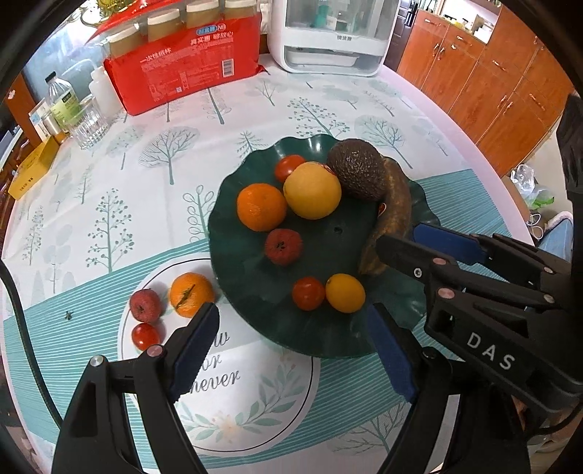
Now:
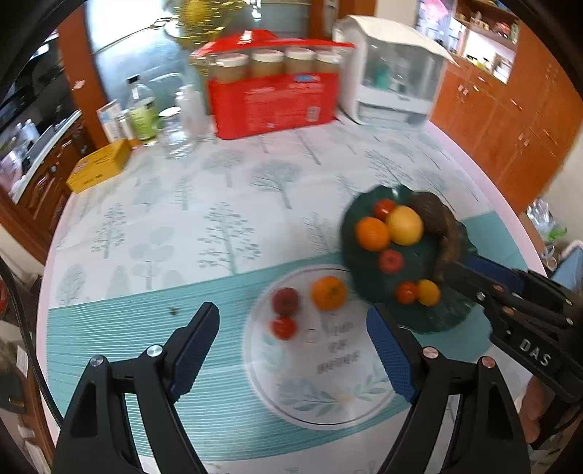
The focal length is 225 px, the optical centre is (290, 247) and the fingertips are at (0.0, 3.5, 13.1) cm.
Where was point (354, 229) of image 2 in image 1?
[236, 202]
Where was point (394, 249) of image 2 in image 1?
[288, 227]
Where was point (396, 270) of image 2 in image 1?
[287, 258]
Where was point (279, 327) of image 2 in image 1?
[135, 339]
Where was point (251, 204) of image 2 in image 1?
[137, 185]
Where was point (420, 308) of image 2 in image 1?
[336, 317]
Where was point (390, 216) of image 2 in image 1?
[289, 177]
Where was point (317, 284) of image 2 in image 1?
[177, 282]
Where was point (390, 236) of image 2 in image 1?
[286, 208]
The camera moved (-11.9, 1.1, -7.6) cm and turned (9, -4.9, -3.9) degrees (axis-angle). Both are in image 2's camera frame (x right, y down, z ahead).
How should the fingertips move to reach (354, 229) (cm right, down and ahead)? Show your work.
Same point in image 1: (236, 202)
Lens distortion: small
Corrected for the turn = (236, 202) rotated by (-9, 4.9, 3.9) degrees = (259, 236)
Shift in x = 259 - 354 = -95 px
Pixels from centre = 259 - 290 = -31 px
Depth = (focal length * move right - pixels from centre * move ahead) / shift = (225 * (-11.9) - (-31) * (-7.6)) / (-95) = (-2677.5 - 235.6) / (-95) = -2913.1 / (-95) = 30.7 cm
Right of the camera: about 9.1 cm
Down from the camera: about -2.5 cm
From the fingertips = (right, down, depth) - fingertips = (9.1, -2.5, 30.7) - (0.0, 3.5, 13.1) = (9.1, -6.0, 17.6) cm
If I closed now, would that point be between the fingertips? no
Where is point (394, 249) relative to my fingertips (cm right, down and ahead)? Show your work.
Same point in image 1: (288, 227)
Lens distortion: too large to triangulate
Depth by eye: about 29.4 cm
Right of the camera: about 14.8 cm
Down from the camera: about 0.4 cm
From the fingertips = (right, down, depth) - fingertips = (14.8, 0.4, 29.4) - (0.0, 3.5, 13.1) = (14.8, -3.1, 16.3) cm
If I closed now, would that point be between the fingertips? no
